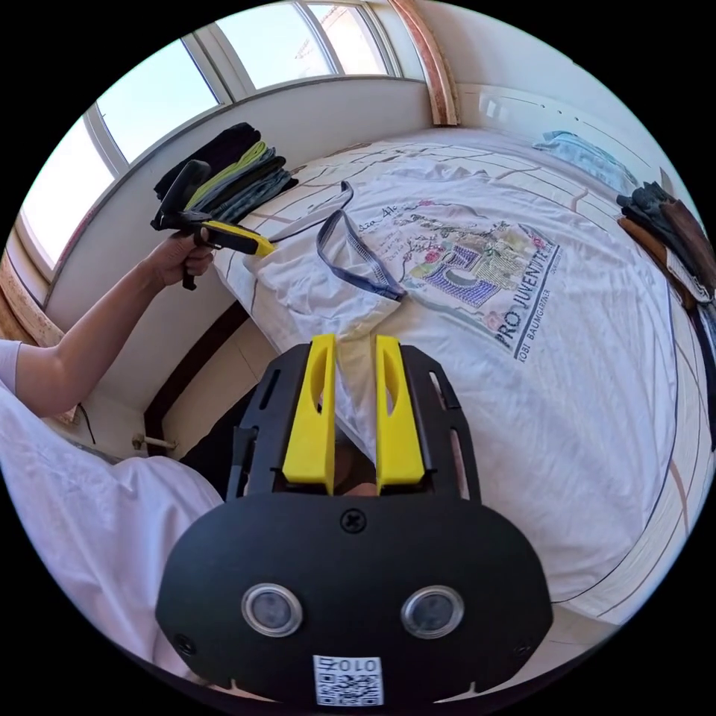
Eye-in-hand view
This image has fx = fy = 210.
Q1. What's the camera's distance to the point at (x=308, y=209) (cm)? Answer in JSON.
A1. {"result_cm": 36.0}

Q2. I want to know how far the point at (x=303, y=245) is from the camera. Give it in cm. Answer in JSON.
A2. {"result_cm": 28.5}

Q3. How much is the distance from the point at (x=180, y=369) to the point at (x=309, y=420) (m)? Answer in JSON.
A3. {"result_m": 1.604}

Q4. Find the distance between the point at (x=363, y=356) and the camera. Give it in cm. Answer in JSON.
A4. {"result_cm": 19.3}

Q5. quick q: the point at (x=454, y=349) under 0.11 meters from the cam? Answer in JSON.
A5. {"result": false}

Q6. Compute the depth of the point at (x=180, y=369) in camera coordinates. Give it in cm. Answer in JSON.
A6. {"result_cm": 112.7}

